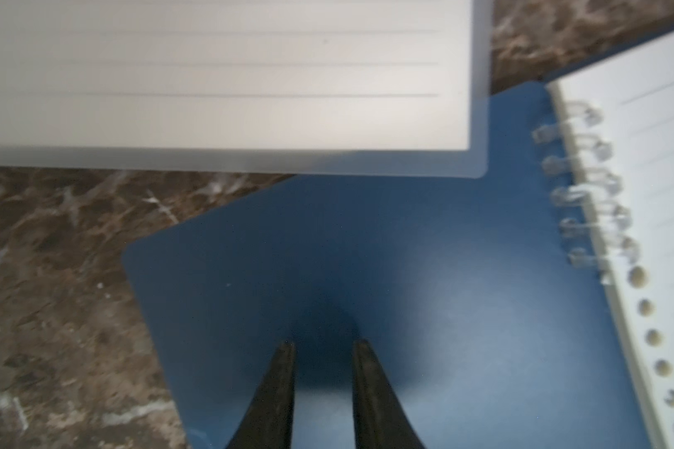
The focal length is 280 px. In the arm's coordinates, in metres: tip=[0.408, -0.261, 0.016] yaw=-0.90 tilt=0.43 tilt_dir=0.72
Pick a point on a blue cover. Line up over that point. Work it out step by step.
Blue cover: pixel (423, 265)
Spot straight below the gripper: (322, 353)
Gap right in the image ≈ 0.034 m
Gap up in the image ≈ 0.029 m
Image right, in the arm's axes = (cos(yaw), sin(yaw)) = (cos(-0.90), sin(-0.90)) = (0.622, -0.783)
Image up, in the arm's axes = (-sin(yaw), cos(yaw)) = (0.783, 0.622)
Move = gap right · image right + gap up · image up = 0.034 · (0.622, -0.783) + 0.029 · (0.783, 0.622) = (0.044, -0.009) m
Target = tip + move = (0.408, -0.261) + (0.044, -0.009) = (0.452, -0.270) m
Distance to move = √(0.044² + (-0.009)²) = 0.045 m
Lined up to begin with (within 0.02 m)? 0.045 ≥ 0.02, so no
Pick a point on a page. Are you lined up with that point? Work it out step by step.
Page: pixel (254, 50)
Spot straight below the gripper: (322, 353)
Gap right in the image ≈ -0.021 m
Gap up in the image ≈ 0.093 m
Image right, in the arm's axes = (cos(yaw), sin(yaw)) = (cos(-0.90), sin(-0.90)) = (0.622, -0.783)
Image up, in the arm's axes = (-sin(yaw), cos(yaw)) = (0.783, 0.622)
Move = gap right · image right + gap up · image up = -0.021 · (0.622, -0.783) + 0.093 · (0.783, 0.622) = (0.060, 0.074) m
Target = tip + move = (0.408, -0.261) + (0.060, 0.074) = (0.468, -0.187) m
Distance to move = √(0.060² + 0.074²) = 0.095 m
Lined up (within 0.02 m)? 0.095 ≥ 0.02, so no
